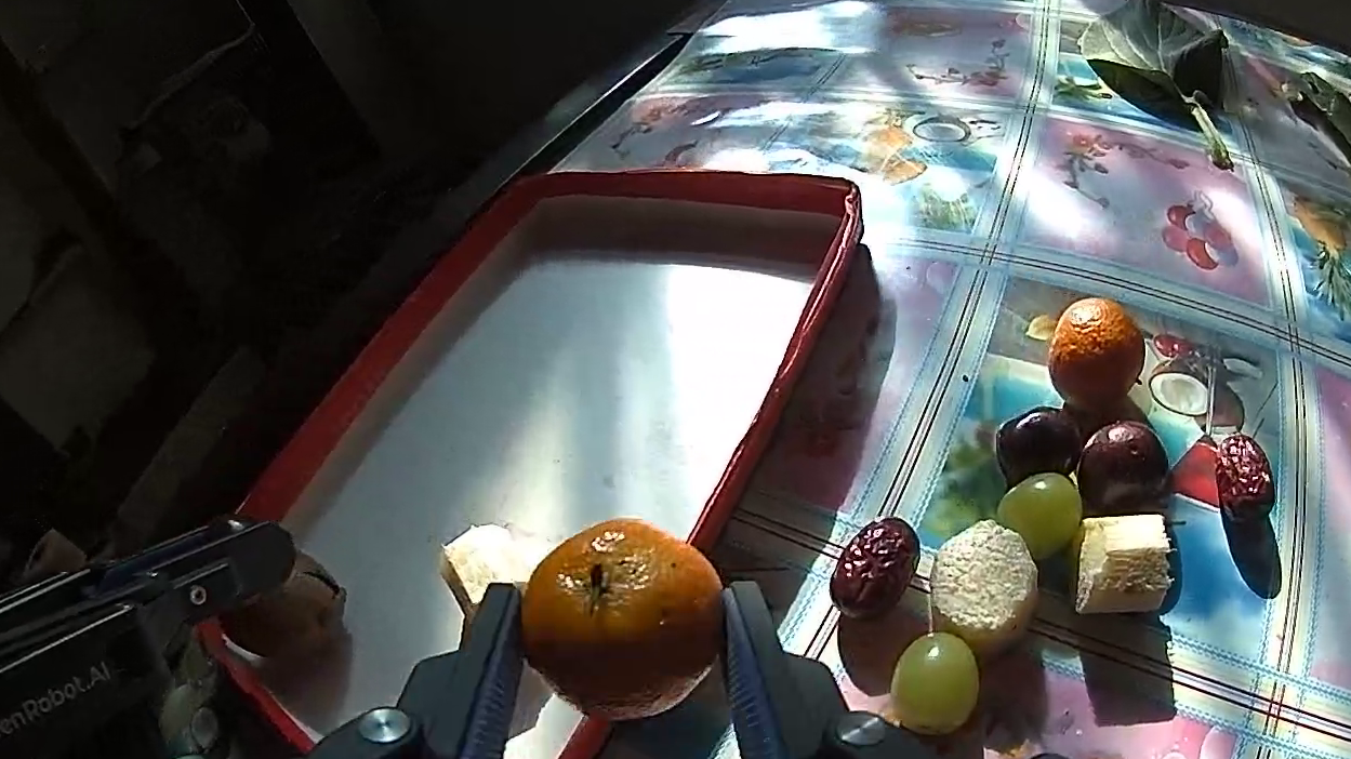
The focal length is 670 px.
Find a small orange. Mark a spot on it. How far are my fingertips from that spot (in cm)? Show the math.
Where the fingertips would meet: pixel (623, 621), depth ≈ 12.9 cm
Small orange: pixel (622, 610), depth ≈ 9.8 cm
Forward = object depth - fingertip depth = 9.8 - 12.9 = -3.1 cm
Right of the fingertips ≈ 0.0 cm
Down from the fingertips ≈ -1.1 cm
Straight-line distance = √(forward² + right² + down²) = √((-3.1)² + 0.0² + (-1.1)²) = 3.3 cm
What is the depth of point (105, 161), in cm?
123.5
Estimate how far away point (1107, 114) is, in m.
0.264
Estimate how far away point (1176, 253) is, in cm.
19.6
